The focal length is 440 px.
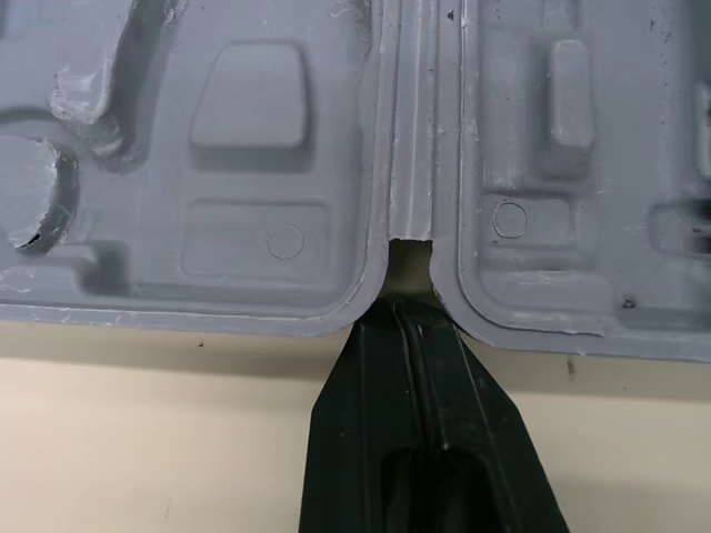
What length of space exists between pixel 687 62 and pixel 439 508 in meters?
0.107

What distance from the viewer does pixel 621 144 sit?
95 millimetres

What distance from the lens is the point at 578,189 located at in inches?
3.67

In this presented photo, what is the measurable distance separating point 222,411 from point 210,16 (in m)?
0.094

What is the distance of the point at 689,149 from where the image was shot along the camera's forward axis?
0.309ft

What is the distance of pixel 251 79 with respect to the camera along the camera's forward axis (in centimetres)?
10.0

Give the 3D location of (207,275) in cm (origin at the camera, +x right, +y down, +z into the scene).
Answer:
(-3.2, 0.2, 9.4)

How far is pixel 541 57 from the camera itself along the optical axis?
96 mm

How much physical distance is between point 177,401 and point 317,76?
0.080m

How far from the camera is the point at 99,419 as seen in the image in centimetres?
9.8

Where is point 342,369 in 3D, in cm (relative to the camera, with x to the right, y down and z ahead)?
(-0.2, 1.7, 7.3)

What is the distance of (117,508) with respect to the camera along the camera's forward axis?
95mm

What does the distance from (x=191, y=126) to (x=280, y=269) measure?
40 mm

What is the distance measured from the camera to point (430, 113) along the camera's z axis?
0.277 ft

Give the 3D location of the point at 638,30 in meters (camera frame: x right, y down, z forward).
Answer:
(0.064, -0.054, 0.098)

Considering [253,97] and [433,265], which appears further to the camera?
[253,97]

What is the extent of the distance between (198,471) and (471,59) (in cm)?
10.4

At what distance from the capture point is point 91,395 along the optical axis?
0.099m

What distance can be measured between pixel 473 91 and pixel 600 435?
3.00 inches
